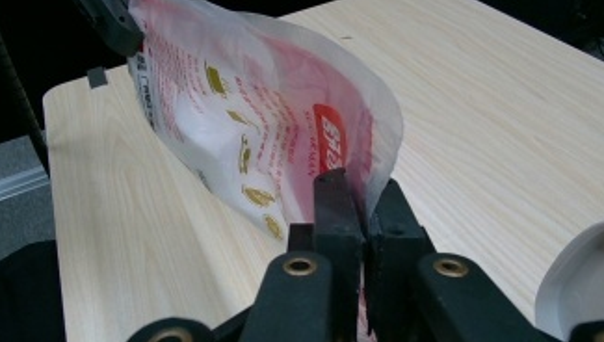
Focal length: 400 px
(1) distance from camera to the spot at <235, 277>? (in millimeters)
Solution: I'd estimate 305 millimeters.
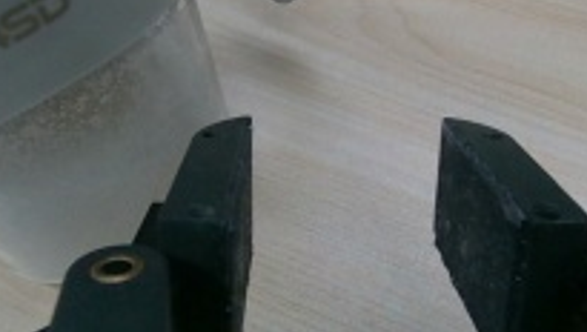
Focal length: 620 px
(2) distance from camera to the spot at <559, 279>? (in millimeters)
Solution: I'd estimate 75 millimeters.
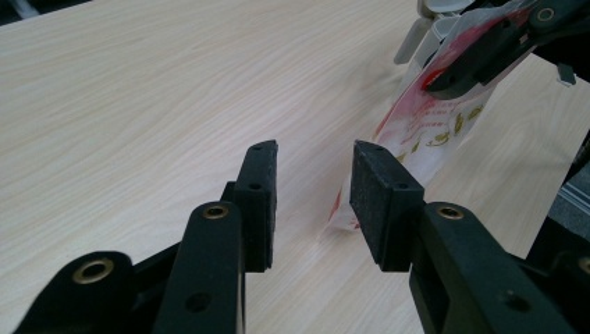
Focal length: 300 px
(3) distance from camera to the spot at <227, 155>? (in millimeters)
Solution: I'd estimate 300 millimeters.
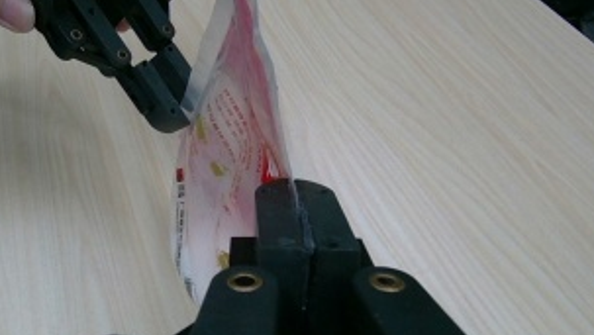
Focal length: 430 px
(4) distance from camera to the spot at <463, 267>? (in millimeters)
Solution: I'd estimate 310 millimeters.
